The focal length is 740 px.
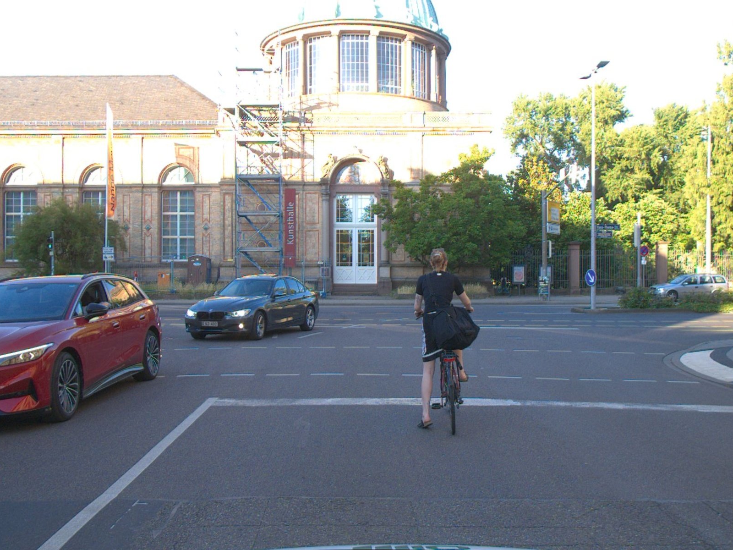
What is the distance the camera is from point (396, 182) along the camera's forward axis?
42.7 metres

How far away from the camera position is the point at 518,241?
48.2m

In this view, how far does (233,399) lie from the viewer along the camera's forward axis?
912 cm

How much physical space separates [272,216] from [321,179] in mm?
3687

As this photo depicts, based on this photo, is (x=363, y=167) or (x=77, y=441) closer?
(x=77, y=441)

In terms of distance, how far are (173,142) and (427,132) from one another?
15.6 m

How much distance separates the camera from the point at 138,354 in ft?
33.2

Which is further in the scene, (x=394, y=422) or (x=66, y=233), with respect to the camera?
(x=66, y=233)

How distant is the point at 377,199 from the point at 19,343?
124 feet

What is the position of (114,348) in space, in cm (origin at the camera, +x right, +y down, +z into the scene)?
(-315, 87, 926)

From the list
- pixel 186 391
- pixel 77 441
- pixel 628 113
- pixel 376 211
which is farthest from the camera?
pixel 628 113

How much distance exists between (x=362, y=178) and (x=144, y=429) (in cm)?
3811

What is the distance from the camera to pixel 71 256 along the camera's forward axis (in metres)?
42.1

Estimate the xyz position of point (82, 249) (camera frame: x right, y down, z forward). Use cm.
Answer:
(-1567, -137, 4091)

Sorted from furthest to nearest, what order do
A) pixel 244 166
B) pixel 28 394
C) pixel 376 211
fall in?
1. pixel 244 166
2. pixel 376 211
3. pixel 28 394

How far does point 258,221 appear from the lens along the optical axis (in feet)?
147

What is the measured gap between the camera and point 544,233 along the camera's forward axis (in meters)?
47.4

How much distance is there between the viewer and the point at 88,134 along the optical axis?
4549 cm

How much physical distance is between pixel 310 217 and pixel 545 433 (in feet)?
125

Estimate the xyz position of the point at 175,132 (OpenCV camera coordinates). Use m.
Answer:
(-11.67, -8.32, 45.21)

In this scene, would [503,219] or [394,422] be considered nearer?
[394,422]

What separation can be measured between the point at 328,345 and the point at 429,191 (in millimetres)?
26275

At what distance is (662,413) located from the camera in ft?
27.5
